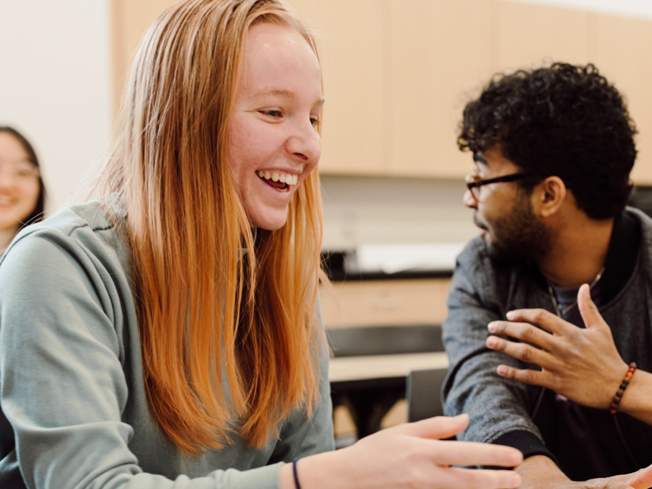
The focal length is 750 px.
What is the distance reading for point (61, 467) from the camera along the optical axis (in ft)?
2.26

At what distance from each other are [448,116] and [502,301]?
115 inches

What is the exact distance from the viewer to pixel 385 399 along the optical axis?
2121 millimetres

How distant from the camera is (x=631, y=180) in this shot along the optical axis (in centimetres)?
133

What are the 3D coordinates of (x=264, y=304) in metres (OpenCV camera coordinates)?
(-0.08, 0.08, 1.04)

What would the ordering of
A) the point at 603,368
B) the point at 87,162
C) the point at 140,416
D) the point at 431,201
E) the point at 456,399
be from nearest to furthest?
the point at 140,416 < the point at 603,368 < the point at 456,399 < the point at 87,162 < the point at 431,201

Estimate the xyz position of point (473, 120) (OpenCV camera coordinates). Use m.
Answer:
(0.28, -0.23, 1.38)

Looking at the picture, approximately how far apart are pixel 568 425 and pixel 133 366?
0.75m

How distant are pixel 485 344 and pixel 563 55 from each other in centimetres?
350

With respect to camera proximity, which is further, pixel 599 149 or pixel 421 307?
pixel 421 307

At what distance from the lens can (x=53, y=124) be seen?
3.75 meters

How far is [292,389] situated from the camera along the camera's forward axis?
102 cm

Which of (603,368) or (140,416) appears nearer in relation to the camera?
(140,416)

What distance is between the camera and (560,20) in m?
4.27

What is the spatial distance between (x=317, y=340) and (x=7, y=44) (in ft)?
10.4

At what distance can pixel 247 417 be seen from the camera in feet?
3.19

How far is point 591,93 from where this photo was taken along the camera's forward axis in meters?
1.30

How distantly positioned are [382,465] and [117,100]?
3529mm

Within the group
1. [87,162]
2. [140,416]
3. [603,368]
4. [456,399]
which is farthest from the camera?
[87,162]

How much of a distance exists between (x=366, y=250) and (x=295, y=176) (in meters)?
3.17

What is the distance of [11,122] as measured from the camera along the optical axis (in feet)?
12.2

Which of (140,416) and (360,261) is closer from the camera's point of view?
(140,416)

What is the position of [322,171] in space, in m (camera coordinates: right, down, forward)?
(-0.02, -0.39, 4.02)
